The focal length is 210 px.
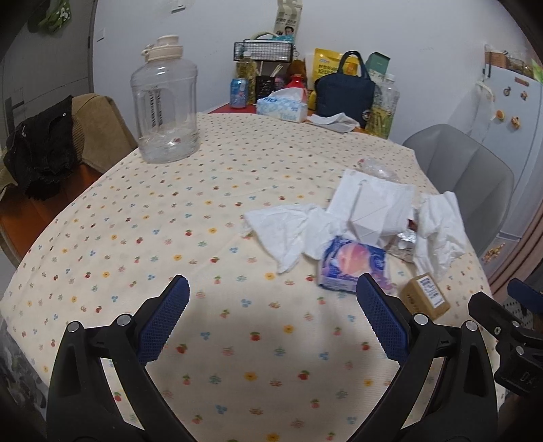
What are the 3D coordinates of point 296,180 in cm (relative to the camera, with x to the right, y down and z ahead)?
(3.8, -5.6, 30.7)

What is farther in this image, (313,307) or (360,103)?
(360,103)

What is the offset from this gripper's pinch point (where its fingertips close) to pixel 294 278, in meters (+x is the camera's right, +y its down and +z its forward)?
(0.021, 0.019, 0.049)

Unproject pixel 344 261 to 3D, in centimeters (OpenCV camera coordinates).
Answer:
(6.6, 3.9, 17.7)

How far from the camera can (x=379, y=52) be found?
63.4 centimetres

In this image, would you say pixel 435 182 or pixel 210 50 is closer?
pixel 435 182

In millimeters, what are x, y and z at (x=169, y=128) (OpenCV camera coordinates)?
(-171, -151, 299)

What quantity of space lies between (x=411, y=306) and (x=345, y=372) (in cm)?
8.8

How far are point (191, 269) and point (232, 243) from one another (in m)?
0.049

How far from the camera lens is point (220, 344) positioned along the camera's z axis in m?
0.128

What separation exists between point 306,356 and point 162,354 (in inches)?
4.16

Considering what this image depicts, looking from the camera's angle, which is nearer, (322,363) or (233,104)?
(322,363)

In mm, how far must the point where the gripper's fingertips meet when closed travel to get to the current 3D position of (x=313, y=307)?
60

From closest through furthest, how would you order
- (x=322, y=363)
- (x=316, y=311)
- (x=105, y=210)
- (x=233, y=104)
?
(x=322, y=363) < (x=316, y=311) < (x=105, y=210) < (x=233, y=104)

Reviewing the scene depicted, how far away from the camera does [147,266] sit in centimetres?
16.9

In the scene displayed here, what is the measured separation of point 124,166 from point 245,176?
0.232 meters

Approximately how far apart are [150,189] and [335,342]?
28.9 centimetres

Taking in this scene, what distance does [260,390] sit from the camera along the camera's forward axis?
0.105 m

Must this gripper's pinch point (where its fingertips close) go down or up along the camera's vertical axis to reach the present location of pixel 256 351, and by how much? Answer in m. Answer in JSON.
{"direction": "down", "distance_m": 0.061}

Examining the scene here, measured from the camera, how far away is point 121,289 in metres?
0.144

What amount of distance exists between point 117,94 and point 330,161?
144.7 cm

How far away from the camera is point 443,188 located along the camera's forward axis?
53.8 centimetres

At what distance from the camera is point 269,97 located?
0.561 m

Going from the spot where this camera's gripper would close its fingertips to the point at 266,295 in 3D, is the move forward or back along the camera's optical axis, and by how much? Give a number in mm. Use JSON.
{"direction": "forward", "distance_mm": 33}

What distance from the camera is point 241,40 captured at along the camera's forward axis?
730 mm

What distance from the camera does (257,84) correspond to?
75.5 centimetres

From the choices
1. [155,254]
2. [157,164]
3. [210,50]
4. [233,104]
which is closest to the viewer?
[155,254]
